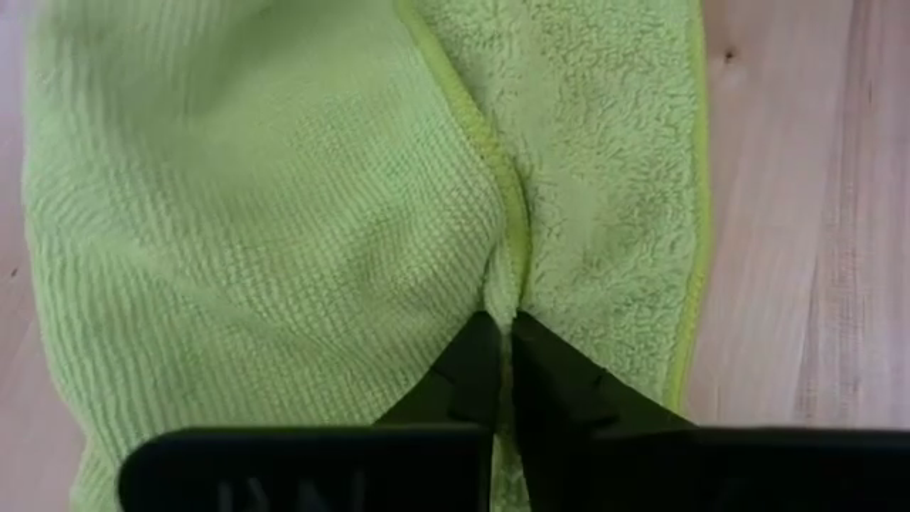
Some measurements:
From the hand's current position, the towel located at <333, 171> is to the left.
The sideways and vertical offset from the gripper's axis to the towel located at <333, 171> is 41 mm to the left and 37 mm up.
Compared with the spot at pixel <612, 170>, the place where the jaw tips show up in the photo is lower.
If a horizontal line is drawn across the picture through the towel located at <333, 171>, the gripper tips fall below it.
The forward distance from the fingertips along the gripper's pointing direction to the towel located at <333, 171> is 18 mm.
